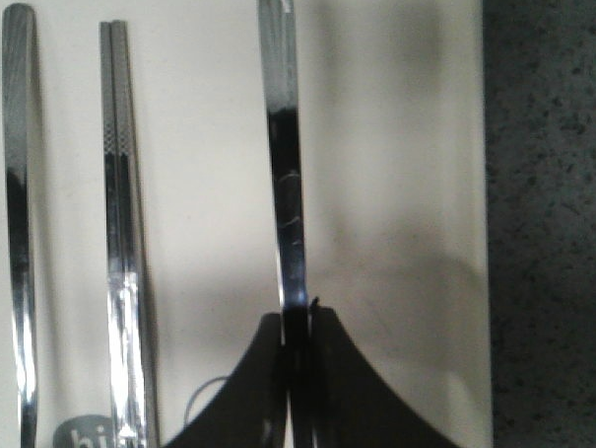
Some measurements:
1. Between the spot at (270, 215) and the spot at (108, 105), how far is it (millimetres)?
60 millimeters
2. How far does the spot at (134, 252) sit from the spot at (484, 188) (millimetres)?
105 millimeters
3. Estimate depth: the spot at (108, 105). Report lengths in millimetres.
148 millimeters
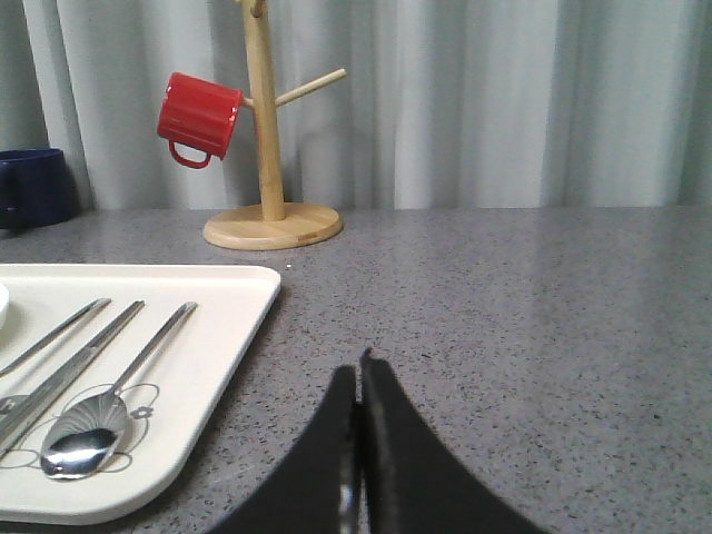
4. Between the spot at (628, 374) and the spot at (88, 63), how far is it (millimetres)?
644 millimeters
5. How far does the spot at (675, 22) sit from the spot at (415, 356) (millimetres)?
496 millimeters
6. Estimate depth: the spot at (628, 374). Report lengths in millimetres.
318 millimeters
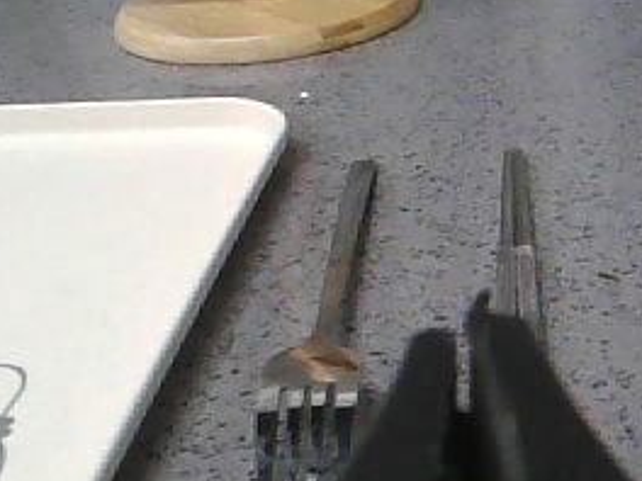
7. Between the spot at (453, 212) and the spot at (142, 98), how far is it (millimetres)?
178 millimeters
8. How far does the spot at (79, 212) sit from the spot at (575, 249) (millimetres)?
167 millimeters
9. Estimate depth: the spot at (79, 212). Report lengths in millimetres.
413 millimeters
